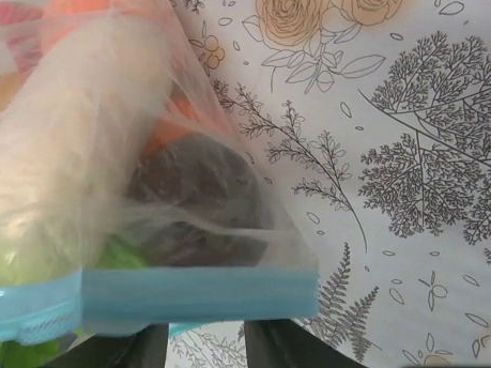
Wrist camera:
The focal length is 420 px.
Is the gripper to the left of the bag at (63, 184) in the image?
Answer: No
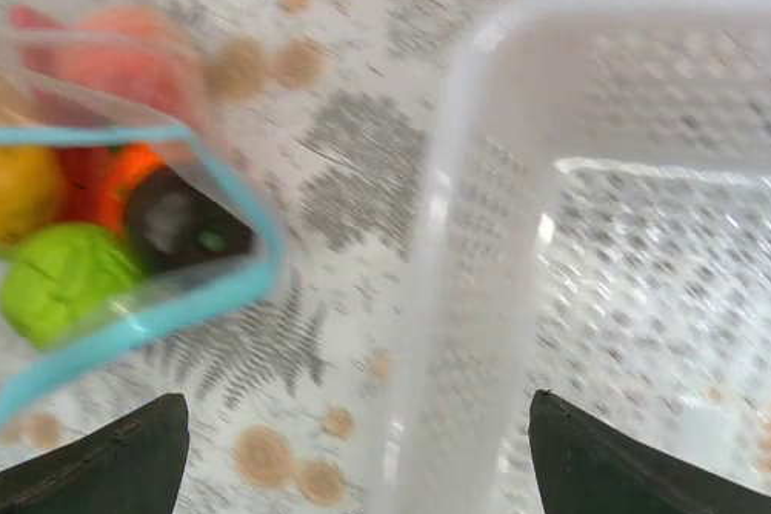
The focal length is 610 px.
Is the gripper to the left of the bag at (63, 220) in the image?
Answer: No
